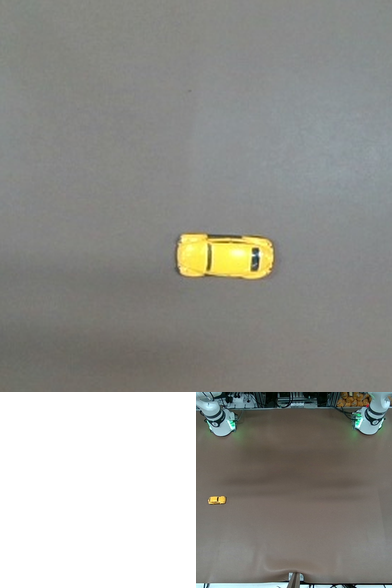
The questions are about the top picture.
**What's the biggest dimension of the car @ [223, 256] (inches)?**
About 4.1 in

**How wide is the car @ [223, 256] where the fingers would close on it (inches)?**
About 1.7 in

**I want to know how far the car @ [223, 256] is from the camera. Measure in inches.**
About 23.1 in

